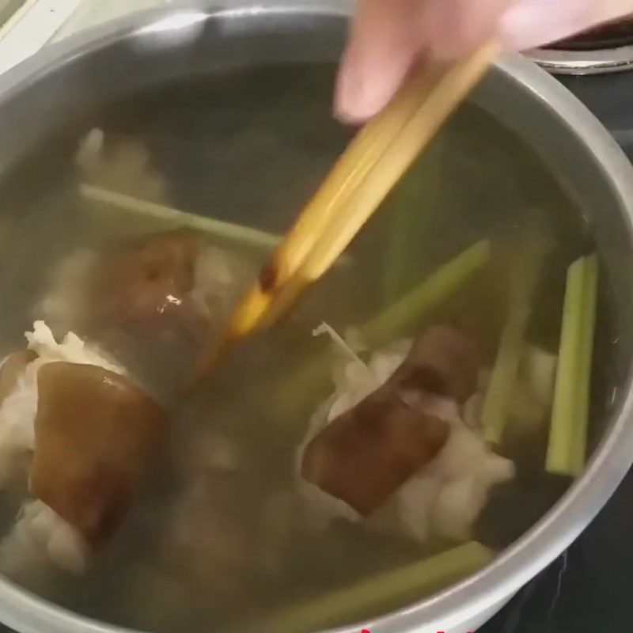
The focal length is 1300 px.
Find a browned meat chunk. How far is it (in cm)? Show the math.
Position in the image: (393, 424)
Edge pixels: (330, 494), (471, 340)
Apparent size = √((471 − 330)² + (494 − 340)²) = 209 px
True size ≈ 6.1 cm
Depth = focal length × true size / apparent size = 1300 × 6.1 / 209 = 37.9 cm
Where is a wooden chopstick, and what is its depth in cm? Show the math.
Position in the image: (357, 187)
Edge pixels: (210, 361), (485, 45)
Apparent size = √((485 − 210)² + (361 − 45)²) = 419 px
True size ≈ 12.7 cm
Depth = focal length × true size / apparent size = 1300 × 12.7 / 419 = 39.4 cm
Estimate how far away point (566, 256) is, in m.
0.443
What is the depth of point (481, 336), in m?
0.432
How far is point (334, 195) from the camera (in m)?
0.394
